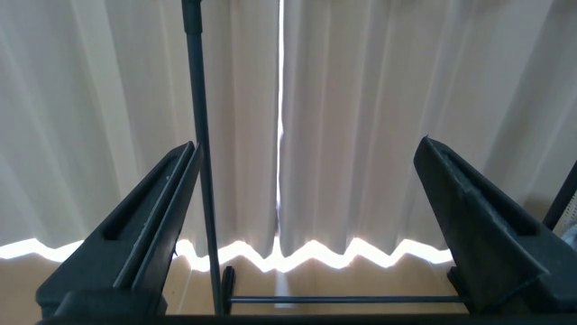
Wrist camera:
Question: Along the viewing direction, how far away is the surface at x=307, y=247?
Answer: Roughly 99.2 cm.

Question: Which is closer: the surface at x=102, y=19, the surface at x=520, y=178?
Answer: The surface at x=102, y=19.

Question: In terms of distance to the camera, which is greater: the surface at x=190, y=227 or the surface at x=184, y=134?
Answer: The surface at x=190, y=227.

